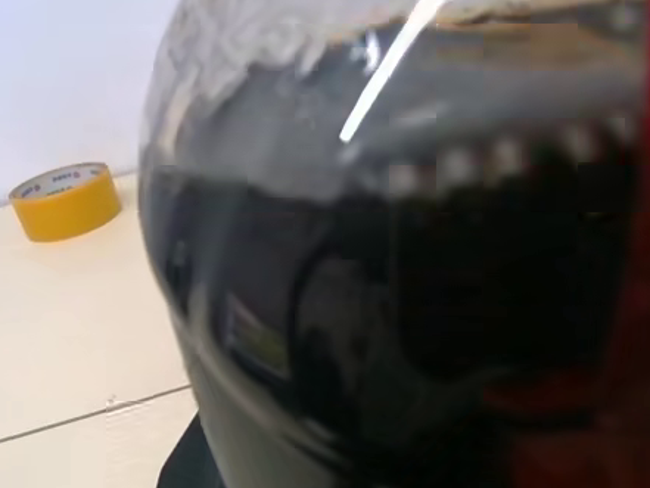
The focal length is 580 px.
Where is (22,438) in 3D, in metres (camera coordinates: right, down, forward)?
(-0.133, 0.086, 0.243)

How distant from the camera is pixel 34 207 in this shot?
0.435 metres

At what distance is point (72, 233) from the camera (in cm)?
45.0

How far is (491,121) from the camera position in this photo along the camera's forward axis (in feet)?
0.513

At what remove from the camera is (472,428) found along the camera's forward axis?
8.2cm

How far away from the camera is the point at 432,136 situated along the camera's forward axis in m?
0.149

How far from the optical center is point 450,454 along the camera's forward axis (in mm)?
78

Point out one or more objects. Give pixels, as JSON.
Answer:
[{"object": "bottle", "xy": [442, 226]}]

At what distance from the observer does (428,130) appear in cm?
15.0

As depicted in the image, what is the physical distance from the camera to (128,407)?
25.4 cm

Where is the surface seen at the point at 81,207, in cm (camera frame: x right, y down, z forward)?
(-19.2, -2.9, 45.1)
